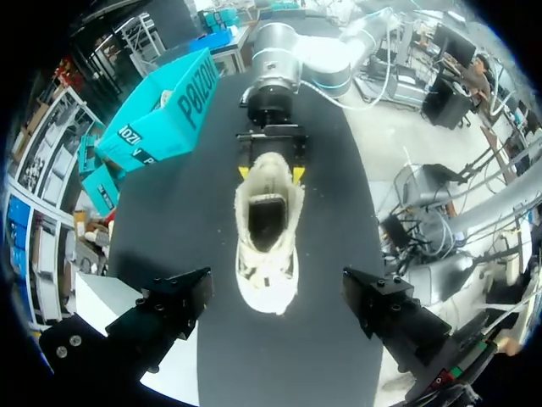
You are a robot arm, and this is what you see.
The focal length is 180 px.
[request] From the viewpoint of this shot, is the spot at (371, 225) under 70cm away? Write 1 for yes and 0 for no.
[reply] 1
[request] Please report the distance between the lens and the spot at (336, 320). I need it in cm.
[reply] 24.7cm
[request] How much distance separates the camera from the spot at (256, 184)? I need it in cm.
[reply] 30.0cm
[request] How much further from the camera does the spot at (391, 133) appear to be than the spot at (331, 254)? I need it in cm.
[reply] 93.7cm
